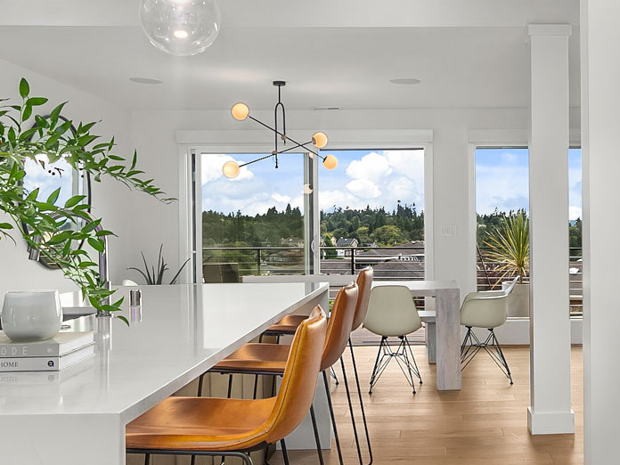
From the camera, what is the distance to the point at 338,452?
4.06 metres

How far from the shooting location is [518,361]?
7.10m

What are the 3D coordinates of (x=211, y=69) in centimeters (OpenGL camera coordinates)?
(-69, 123, -643)

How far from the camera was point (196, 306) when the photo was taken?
3.13 metres

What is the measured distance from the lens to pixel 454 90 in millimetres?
7109

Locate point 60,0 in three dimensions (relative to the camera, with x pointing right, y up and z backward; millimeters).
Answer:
(-1374, 1320, -5037)

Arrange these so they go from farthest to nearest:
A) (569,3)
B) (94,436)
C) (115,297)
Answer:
(569,3)
(115,297)
(94,436)

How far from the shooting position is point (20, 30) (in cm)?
515

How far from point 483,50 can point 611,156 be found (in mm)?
2900

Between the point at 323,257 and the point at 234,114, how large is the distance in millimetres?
3004

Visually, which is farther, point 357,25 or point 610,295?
point 357,25

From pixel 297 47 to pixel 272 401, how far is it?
12.4ft

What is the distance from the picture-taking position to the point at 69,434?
139 centimetres

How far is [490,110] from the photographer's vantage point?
316 inches

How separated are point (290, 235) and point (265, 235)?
0.26 m

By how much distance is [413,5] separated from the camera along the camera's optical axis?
4839mm

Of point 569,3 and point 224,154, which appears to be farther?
point 224,154

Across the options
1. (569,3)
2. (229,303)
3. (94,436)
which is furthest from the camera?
(569,3)

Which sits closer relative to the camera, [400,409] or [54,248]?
[54,248]

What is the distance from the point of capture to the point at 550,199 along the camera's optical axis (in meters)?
4.57

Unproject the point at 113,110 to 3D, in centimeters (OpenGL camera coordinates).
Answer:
(-176, 113, -815)

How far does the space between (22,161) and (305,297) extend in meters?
1.86

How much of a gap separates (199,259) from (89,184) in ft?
8.37
